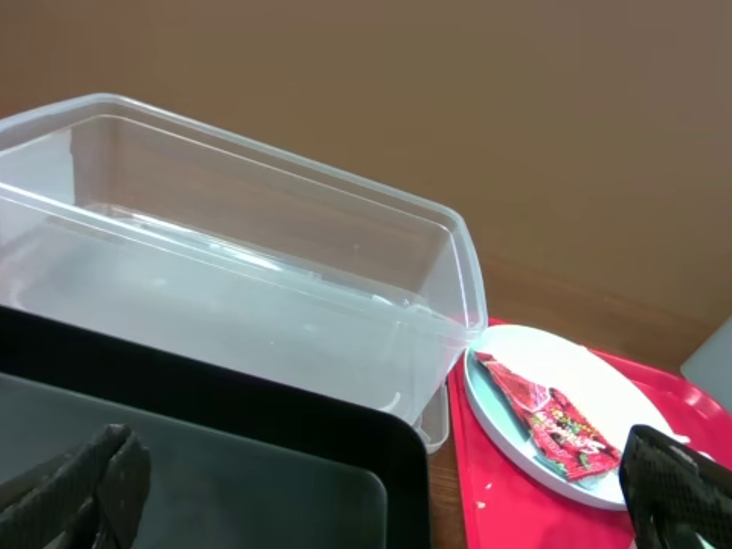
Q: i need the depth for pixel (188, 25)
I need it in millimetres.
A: 520 mm
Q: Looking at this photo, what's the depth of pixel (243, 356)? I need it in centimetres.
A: 30.7 cm
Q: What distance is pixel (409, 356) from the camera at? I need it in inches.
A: 11.4 in
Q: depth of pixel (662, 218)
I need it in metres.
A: 0.618 m
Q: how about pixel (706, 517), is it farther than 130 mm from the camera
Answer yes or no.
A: no
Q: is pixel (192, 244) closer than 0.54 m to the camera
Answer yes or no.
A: yes
